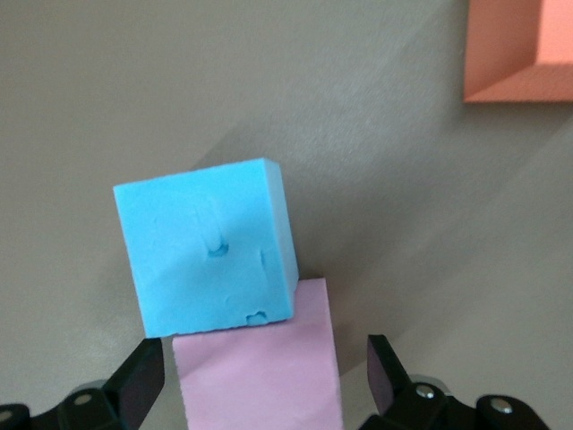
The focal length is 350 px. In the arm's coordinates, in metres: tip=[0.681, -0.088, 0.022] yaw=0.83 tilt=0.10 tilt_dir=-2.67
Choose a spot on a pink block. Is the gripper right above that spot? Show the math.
Pink block: at (265, 376)
Spot straight below the gripper: (265, 342)
Gap right in the picture ≈ 0.005 m
Gap up in the picture ≈ -0.001 m
Picture right, in the arm's axes = (cos(yaw), sin(yaw)) = (cos(0.83), sin(0.83)) = (0.675, 0.738)
Picture up, in the arm's axes = (-sin(yaw), cos(yaw)) = (-0.738, 0.675)
Move = gap right × picture right + gap up × picture up = 0.005 × (0.675, 0.738) + (-0.001) × (-0.738, 0.675) = (0.004, 0.003) m
Target = tip + move = (0.681, -0.088) + (0.004, 0.003) = (0.685, -0.085) m
Length of the move = √(0.004² + 0.003²) = 0.005 m
Lined up (within 0.02 m)? 0.005 < 0.02, so yes
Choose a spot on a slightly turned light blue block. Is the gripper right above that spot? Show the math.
Slightly turned light blue block: at (208, 236)
Spot straight below the gripper: (265, 342)
Gap right in the picture ≈ -0.017 m
Gap up in the picture ≈ 0.055 m
Picture right, in the arm's axes = (cos(yaw), sin(yaw)) = (cos(0.83), sin(0.83)) = (0.675, 0.738)
Picture up, in the arm's axes = (-sin(yaw), cos(yaw)) = (-0.738, 0.675)
Move = gap right × picture right + gap up × picture up = -0.017 × (0.675, 0.738) + 0.055 × (-0.738, 0.675) = (-0.052, 0.025) m
Target = tip + move = (0.681, -0.088) + (-0.052, 0.025) = (0.629, -0.063) m
Length of the move = √((-0.052)² + 0.025²) = 0.058 m
Lined up (within 0.02 m)? 0.058 ≥ 0.02, so no
